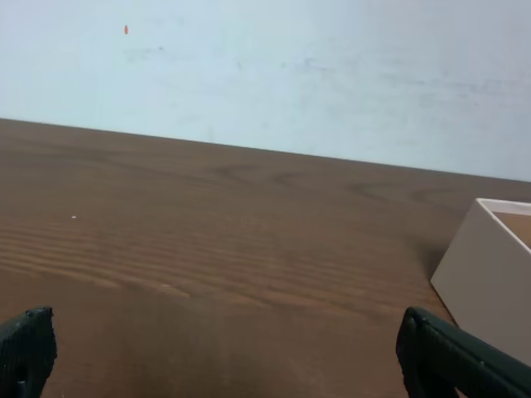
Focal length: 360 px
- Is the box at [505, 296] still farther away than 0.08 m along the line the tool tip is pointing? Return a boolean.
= true
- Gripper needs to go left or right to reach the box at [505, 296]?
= right
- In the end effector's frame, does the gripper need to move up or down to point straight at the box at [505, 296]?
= down
